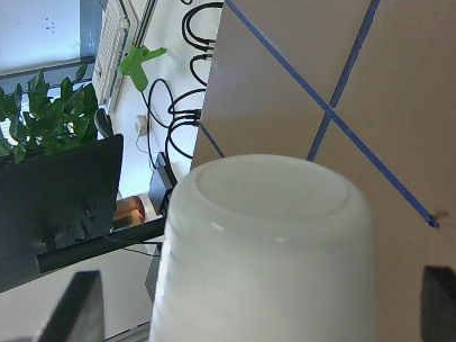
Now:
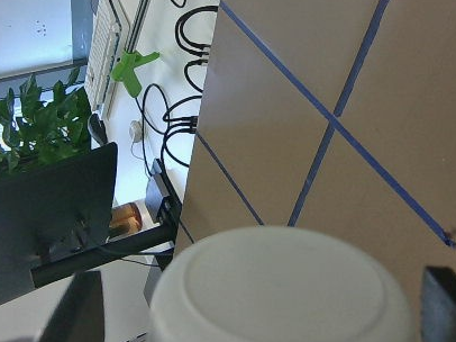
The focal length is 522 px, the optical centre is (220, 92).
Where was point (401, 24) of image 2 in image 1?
[392, 19]
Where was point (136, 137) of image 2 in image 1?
[141, 131]
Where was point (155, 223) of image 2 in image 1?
[158, 215]
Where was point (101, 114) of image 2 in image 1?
[108, 108]
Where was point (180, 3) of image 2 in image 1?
[187, 0]
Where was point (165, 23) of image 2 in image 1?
[172, 19]
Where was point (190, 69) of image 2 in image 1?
[195, 63]
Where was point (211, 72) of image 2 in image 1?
[215, 66]
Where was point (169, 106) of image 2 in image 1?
[173, 99]
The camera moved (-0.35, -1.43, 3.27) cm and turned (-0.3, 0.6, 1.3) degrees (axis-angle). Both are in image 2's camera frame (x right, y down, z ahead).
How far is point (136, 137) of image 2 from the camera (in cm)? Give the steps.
Match in image 1: (141, 131)
Lens distortion: small
Corrected for the turn = (141, 131) rotated by (0.3, -0.6, -1.3) degrees = (136, 130)
Parallax in y = 130 - 137 = -7 px, too small to triangulate
Depth by eye: about 131.0 cm
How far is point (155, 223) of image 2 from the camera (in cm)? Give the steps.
Match in image 1: (158, 215)
Lens distortion: small
Corrected for the turn = (158, 215) rotated by (0.3, -0.6, -1.3) degrees = (155, 214)
Parallax in y = 214 - 223 = -9 px, too small to triangulate
Depth by eye: about 127.8 cm
